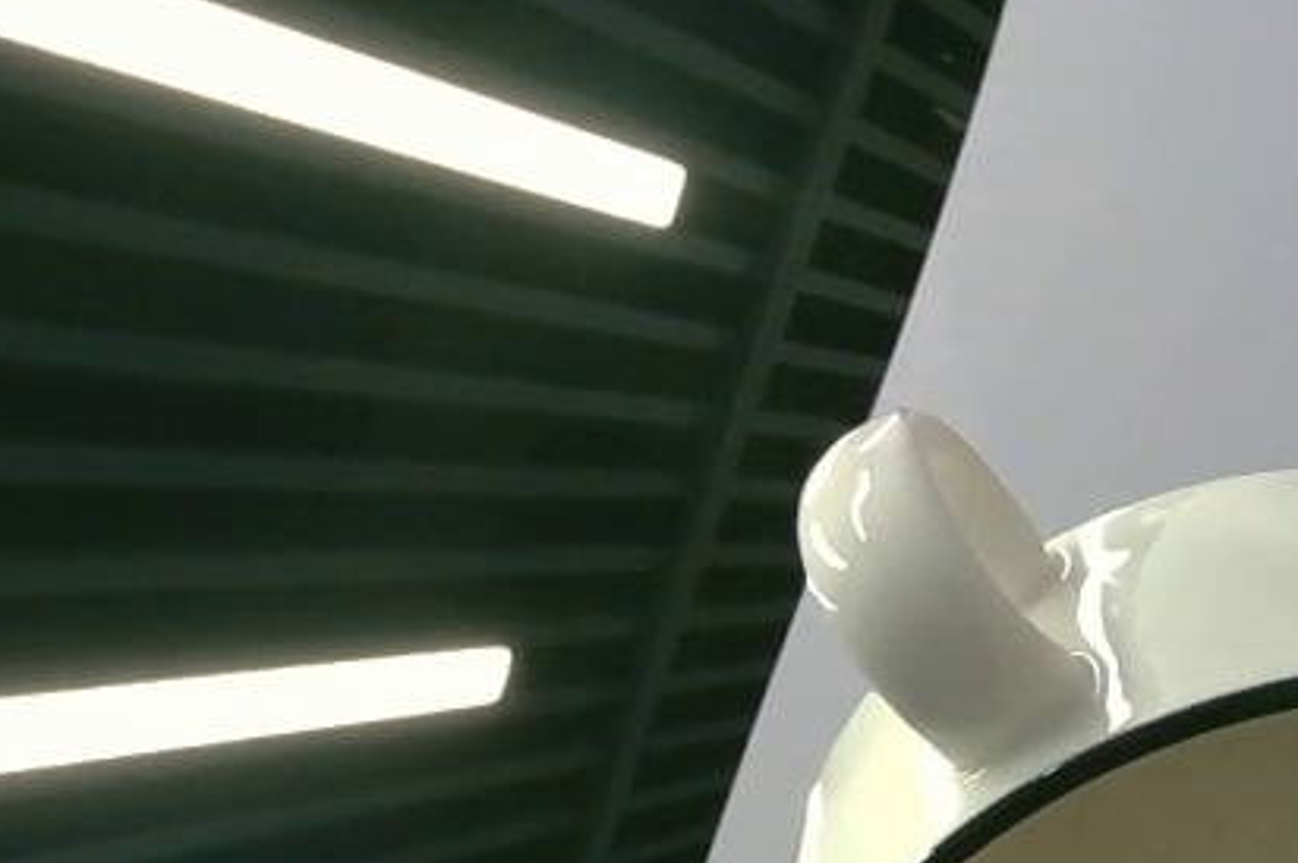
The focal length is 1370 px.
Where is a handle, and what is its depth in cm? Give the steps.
Location: (927, 565)
Endpoints: (844, 436), (1035, 737)
Apparent size = √((1035 − 844)² + (737 − 436)²) = 356 px
True size ≈ 2.9 cm
Depth = focal length × true size ÷ apparent size = 1370 × 2.9 ÷ 356 = 11.2 cm
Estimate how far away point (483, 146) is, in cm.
170.9
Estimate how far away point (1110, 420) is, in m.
0.797
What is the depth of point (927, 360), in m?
0.859
